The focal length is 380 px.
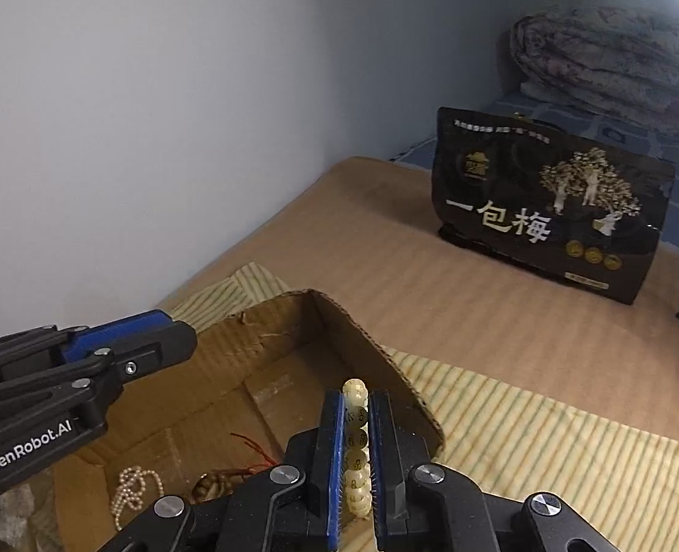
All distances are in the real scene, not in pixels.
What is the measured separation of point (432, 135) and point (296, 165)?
1.172ft

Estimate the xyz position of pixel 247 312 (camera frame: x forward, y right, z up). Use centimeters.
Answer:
(27.7, -7.0, -2.7)

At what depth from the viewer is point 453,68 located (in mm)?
699

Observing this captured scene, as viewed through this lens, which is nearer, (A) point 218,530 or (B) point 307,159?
(A) point 218,530

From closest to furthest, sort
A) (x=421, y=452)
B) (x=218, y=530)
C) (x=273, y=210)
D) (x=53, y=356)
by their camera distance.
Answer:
(x=218, y=530) → (x=421, y=452) → (x=53, y=356) → (x=273, y=210)

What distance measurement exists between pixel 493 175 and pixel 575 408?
8.69 inches

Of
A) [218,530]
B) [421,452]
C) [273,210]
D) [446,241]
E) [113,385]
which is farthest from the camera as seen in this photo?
[273,210]

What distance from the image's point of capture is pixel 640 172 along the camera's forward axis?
0.224 metres

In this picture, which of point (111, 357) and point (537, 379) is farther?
point (537, 379)

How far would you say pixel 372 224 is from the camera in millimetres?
453

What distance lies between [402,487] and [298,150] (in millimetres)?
498

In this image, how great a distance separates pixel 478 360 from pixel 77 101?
44.8cm

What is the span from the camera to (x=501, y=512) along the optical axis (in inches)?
2.51

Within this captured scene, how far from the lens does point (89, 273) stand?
1.147 ft

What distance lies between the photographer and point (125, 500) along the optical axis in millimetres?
221

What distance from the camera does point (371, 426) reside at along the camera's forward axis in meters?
0.096

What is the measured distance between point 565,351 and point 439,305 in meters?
0.123

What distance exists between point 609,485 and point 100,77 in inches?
21.87

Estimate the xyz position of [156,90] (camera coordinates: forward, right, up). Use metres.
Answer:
(0.336, -0.199, 0.204)

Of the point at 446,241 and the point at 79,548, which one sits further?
the point at 446,241

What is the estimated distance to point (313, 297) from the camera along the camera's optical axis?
286 mm

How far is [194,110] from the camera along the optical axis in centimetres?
37.9

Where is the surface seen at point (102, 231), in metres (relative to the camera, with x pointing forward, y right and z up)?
(0.348, -0.258, 0.053)
